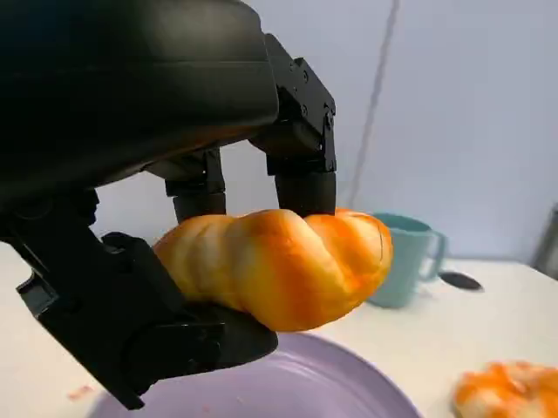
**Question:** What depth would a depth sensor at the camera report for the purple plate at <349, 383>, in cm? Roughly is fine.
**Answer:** 25

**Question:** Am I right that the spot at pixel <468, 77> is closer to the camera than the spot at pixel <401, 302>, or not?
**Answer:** Nope

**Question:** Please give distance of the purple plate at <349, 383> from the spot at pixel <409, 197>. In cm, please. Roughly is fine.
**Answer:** 34

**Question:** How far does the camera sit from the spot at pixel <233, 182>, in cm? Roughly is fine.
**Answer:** 46

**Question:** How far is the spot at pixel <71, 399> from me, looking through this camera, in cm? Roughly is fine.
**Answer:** 22

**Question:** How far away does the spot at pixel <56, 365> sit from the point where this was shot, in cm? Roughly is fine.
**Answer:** 24

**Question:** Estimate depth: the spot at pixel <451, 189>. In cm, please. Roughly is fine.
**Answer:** 52

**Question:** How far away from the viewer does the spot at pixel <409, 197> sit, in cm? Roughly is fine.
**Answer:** 52

